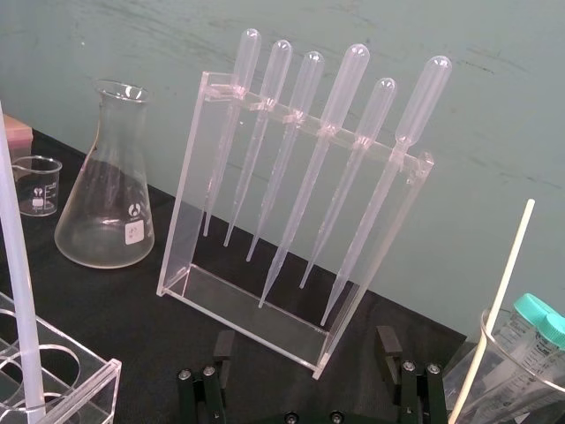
Query: Pixel (470,113) — depth? Tell me briefly.
Result: Depth: 54.0 cm.
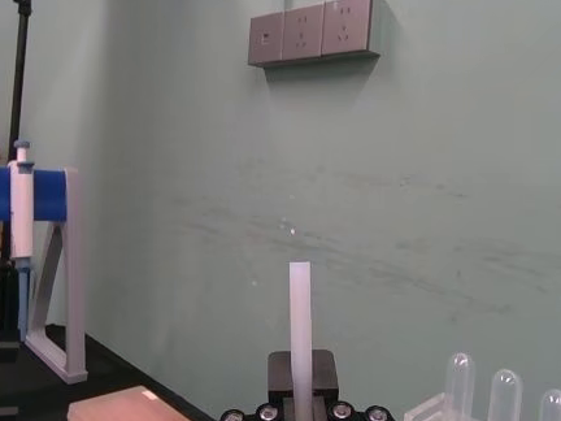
Query: Pixel (434,272) — depth? Tell me briefly.
Result: Depth: 71.4 cm.
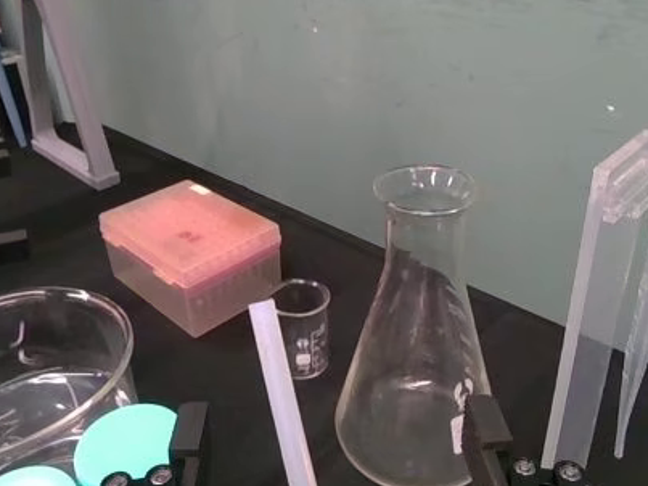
Query: Pixel (574,132) — depth? Tell me briefly.
Result: Depth: 64.8 cm.
